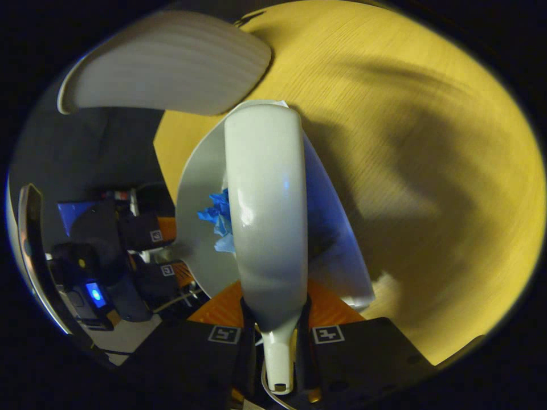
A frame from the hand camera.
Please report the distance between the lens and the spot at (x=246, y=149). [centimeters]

7.7 centimeters or so.

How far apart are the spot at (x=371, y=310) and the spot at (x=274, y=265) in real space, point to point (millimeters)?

Around 146 millimeters.

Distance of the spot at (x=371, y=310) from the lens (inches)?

5.4 inches.

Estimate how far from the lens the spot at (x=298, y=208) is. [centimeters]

Roughly 8.1 centimeters.

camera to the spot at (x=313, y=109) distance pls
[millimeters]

Around 148 millimeters.

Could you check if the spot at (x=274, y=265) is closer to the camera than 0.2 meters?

yes

